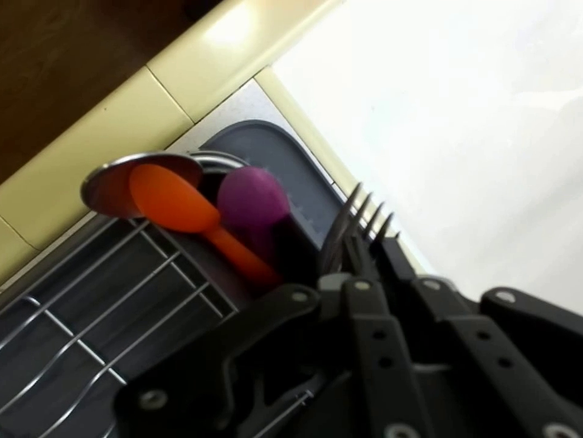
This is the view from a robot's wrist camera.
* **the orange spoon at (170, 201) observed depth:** 18.5 centimetres
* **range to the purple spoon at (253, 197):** 19.5 centimetres
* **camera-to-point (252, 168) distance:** 18.3 centimetres
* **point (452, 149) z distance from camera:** 58.0 centimetres
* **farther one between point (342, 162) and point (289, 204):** Point (342, 162)
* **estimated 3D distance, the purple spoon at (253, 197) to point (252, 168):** 1.6 centimetres
